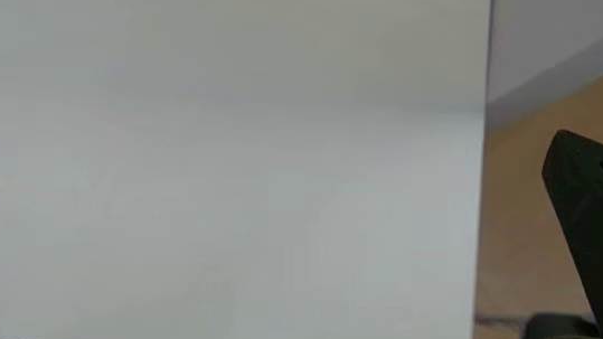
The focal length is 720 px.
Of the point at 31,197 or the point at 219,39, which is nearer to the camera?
the point at 31,197

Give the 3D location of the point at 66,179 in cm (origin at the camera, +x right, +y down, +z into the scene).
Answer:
(-13.4, 0.6, 39.8)

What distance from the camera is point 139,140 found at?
41.9 cm

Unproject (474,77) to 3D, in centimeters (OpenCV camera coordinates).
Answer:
(11.3, -6.1, 50.7)

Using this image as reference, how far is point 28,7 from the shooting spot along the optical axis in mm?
419

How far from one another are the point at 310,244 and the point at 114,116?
0.457 feet

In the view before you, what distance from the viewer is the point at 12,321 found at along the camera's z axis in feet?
1.208

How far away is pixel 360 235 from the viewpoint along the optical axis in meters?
0.450

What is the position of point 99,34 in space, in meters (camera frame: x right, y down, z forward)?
(-0.124, -0.082, 0.429)

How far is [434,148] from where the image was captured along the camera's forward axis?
0.483 m

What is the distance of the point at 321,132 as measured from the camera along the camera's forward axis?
46.0cm

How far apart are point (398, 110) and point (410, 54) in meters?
0.042

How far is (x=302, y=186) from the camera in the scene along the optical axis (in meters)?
0.446

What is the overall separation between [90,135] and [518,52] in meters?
0.257

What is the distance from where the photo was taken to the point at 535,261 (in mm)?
1435

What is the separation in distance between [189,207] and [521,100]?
0.209 m

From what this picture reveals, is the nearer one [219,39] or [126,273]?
[126,273]

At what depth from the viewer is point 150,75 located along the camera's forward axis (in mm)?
433

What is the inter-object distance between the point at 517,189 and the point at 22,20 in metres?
1.205

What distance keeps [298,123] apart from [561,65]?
0.150 m
